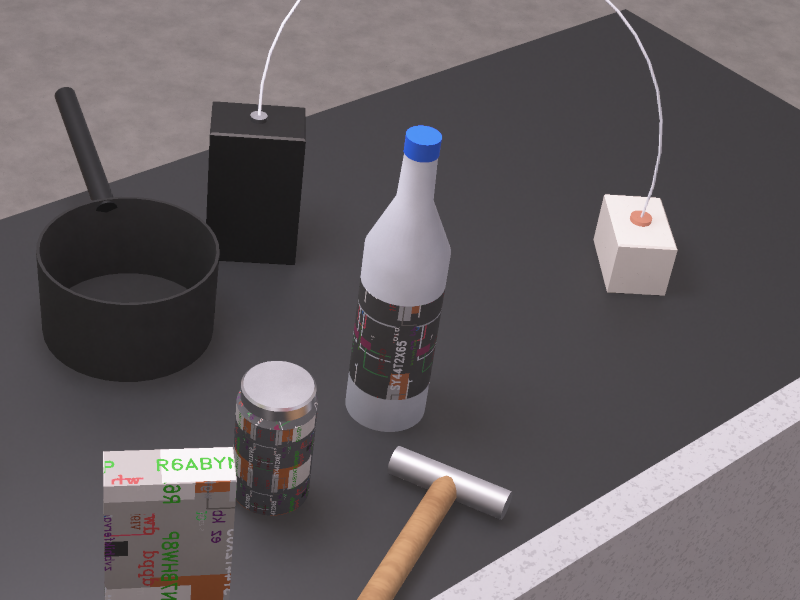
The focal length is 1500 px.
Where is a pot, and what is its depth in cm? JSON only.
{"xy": [124, 270], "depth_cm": 153.0}
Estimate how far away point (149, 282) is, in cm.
152.5
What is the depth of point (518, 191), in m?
1.740
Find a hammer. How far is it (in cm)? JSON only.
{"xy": [429, 514], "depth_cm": 128.6}
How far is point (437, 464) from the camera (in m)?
1.333
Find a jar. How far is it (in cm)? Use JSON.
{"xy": [274, 437], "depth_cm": 123.4}
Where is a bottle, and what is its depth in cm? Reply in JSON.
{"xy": [400, 297], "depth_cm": 129.9}
